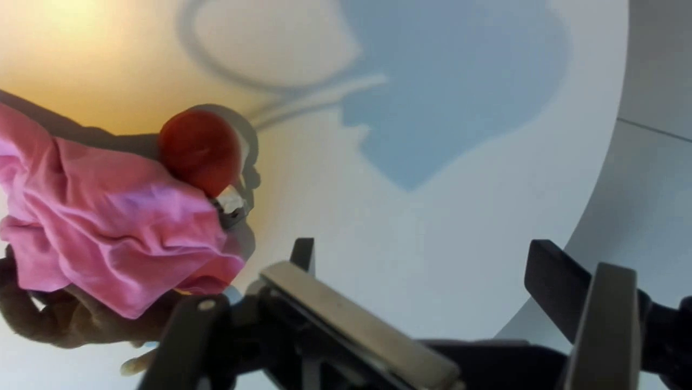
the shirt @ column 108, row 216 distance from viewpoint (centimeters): 34.6
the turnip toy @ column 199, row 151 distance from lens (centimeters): 34.2
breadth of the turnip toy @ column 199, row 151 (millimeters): 78
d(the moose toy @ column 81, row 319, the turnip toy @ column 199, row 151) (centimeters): 21.4
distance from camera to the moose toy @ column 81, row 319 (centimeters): 39.1
